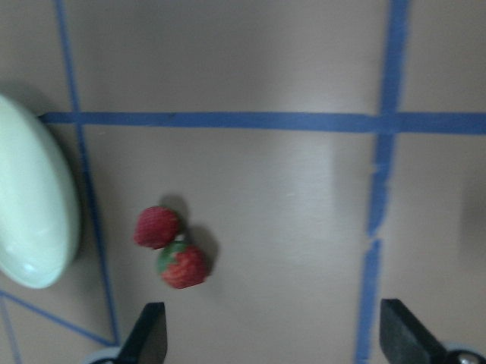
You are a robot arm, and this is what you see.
The up/down offset of the plate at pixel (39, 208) from the tool axis, in the gripper frame, is 1.4 cm up.
The plate lies ahead of the gripper tips, along the gripper axis, by 18.4 cm.
Measured against the claw, the plate lies left.
